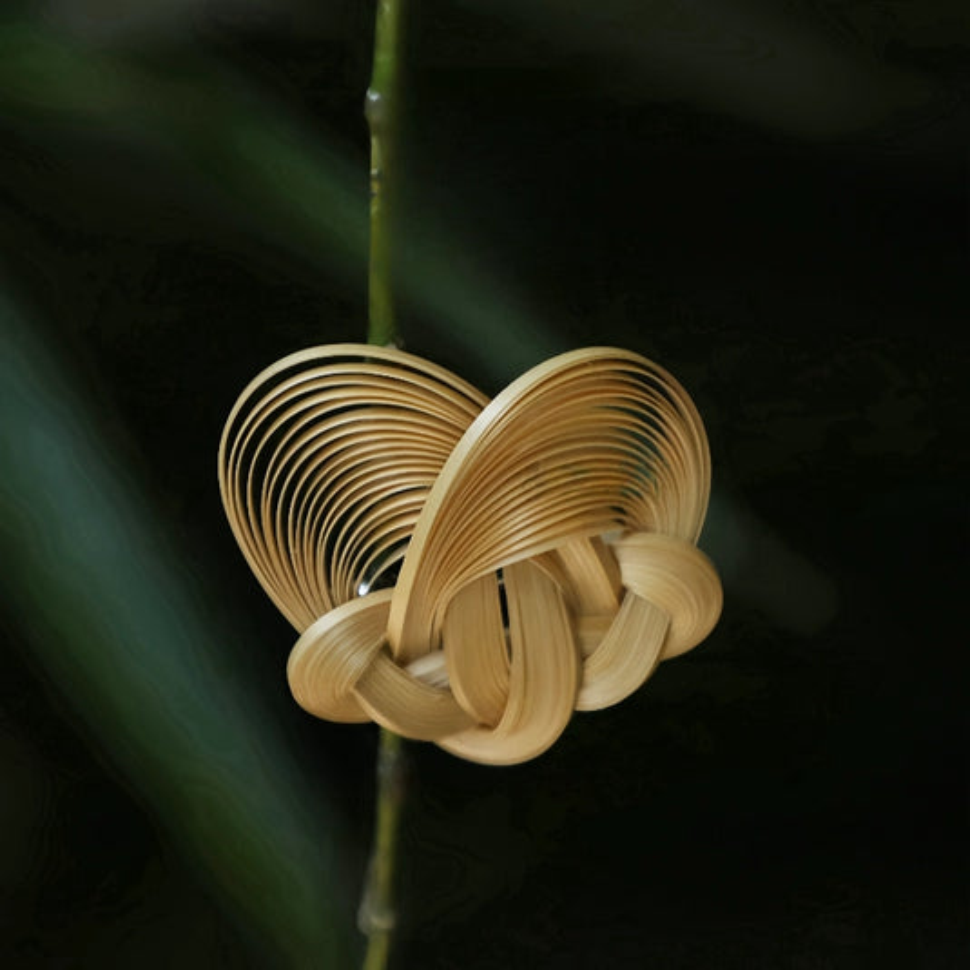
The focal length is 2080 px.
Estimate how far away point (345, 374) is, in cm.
36.3
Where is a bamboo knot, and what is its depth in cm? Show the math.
Location: (474, 537)
Edge pixels: (223, 501), (717, 577)
Apparent size = √((717 − 223)² + (577 − 501)²) = 500 px
True size ≈ 9.0 cm
Depth = focal length × true size ÷ apparent size = 2080 × 9.0 ÷ 500 = 37.4 cm
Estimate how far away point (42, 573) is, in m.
0.421
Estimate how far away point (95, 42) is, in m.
0.411
